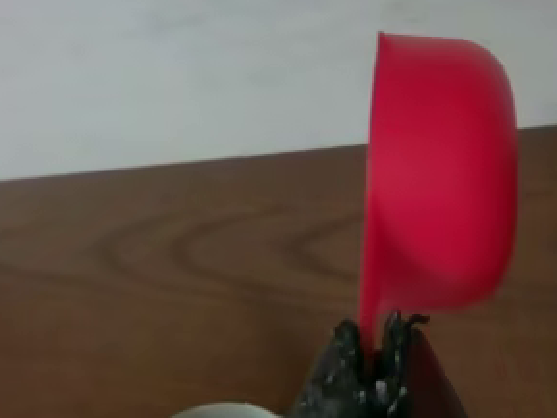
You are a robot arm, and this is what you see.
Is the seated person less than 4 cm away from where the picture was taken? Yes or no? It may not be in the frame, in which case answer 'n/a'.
n/a
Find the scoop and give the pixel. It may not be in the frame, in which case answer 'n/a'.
(436, 178)
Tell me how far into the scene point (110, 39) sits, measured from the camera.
52.8 cm
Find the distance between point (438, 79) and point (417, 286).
3.2 cm
